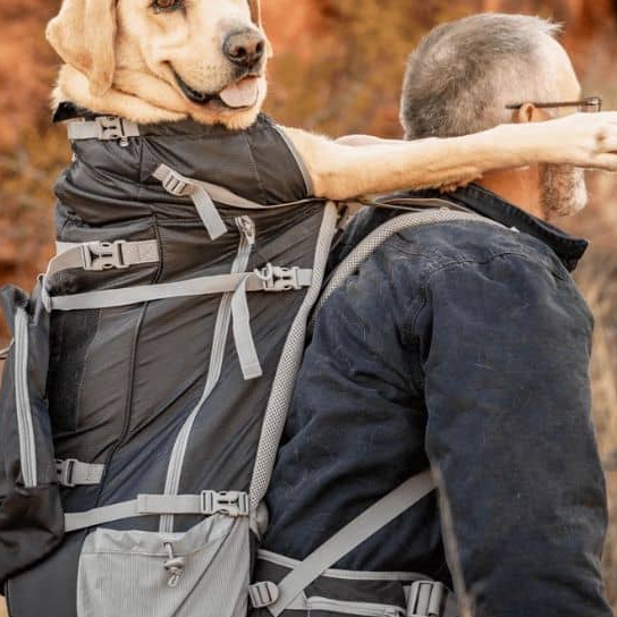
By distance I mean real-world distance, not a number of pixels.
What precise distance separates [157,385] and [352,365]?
14.0 inches

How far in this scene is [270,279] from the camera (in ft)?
7.48

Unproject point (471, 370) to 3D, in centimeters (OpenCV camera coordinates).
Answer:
(25, 10, 196)

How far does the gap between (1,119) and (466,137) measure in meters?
5.79

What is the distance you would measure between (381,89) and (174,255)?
237 inches

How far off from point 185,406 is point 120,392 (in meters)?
0.12

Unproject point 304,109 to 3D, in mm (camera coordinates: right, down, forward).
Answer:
(-24, -1202, 7573)

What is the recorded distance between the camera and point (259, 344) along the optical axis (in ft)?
7.43

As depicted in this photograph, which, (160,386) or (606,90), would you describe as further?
(606,90)

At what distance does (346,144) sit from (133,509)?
1052 millimetres

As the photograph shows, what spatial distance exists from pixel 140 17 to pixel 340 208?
2.04ft

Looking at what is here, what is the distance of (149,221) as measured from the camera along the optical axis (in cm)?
228

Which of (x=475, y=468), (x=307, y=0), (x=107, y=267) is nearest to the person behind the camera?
(x=475, y=468)

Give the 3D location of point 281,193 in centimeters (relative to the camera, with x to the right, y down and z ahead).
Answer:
(-5, -22, 236)

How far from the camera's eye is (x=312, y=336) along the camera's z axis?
2289mm

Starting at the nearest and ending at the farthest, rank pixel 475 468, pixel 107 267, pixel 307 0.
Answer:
1. pixel 475 468
2. pixel 107 267
3. pixel 307 0

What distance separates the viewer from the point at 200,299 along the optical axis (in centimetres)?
226

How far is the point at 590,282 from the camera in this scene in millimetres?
5904

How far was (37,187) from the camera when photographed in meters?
7.59

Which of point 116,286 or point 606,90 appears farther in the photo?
point 606,90

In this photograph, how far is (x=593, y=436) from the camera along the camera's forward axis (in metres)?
1.99

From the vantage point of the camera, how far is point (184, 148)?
2.32 m

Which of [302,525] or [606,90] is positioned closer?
[302,525]
